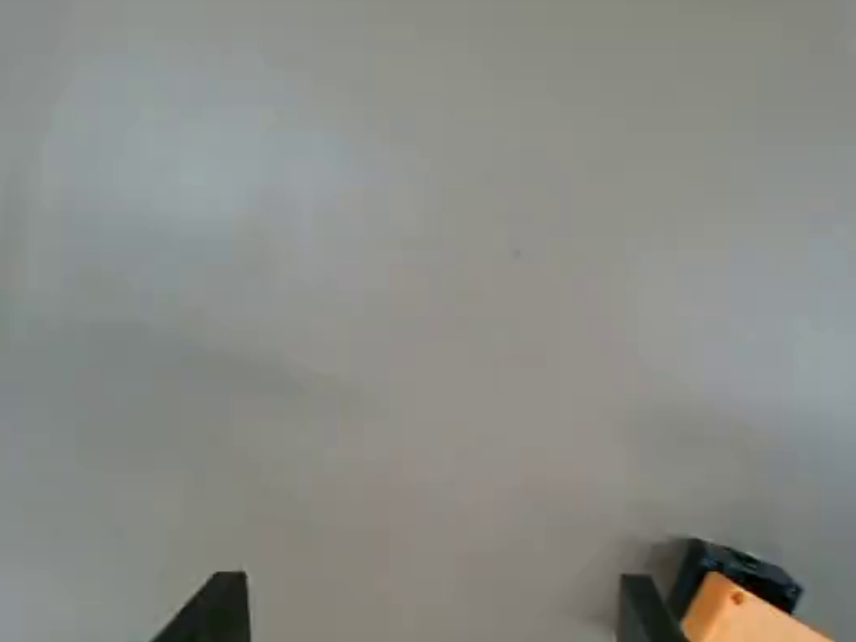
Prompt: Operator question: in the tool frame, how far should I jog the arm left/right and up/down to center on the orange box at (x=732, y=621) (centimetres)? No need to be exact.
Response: 16 centimetres to the right / 12 centimetres down

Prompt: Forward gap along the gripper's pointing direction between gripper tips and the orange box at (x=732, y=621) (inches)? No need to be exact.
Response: around 8 inches

